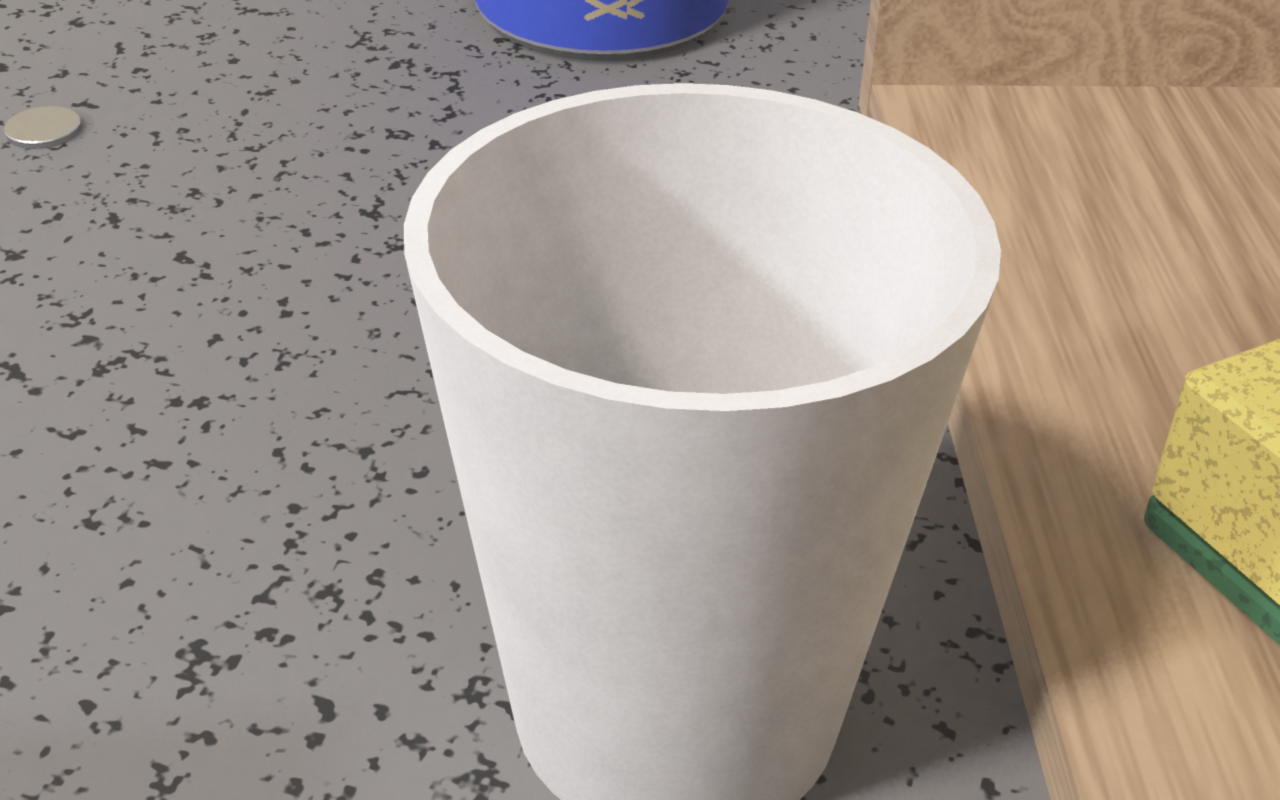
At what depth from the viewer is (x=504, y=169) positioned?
0.225 m

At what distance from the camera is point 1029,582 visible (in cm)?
27.1

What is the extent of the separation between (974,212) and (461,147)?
7.0 centimetres

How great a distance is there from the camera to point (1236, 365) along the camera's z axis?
0.862 ft

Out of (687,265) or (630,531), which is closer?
(630,531)

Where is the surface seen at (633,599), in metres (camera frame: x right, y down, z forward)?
(-0.001, 0.025, 0.202)

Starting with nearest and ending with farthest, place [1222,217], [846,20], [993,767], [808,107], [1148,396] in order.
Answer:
[808,107] → [993,767] → [1148,396] → [1222,217] → [846,20]

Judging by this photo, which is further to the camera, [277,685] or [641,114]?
[277,685]

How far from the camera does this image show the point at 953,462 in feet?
1.030

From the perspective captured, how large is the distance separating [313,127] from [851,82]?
0.145 metres

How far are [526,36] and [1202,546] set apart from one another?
0.809ft

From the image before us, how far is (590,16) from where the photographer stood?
0.431 m

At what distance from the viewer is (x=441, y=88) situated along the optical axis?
42.9 centimetres

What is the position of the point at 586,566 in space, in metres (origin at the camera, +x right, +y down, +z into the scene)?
(-0.007, 0.021, 0.201)

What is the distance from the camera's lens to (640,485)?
186 millimetres

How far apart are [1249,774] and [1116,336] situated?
11.1 cm

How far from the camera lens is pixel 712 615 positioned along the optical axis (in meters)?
0.203
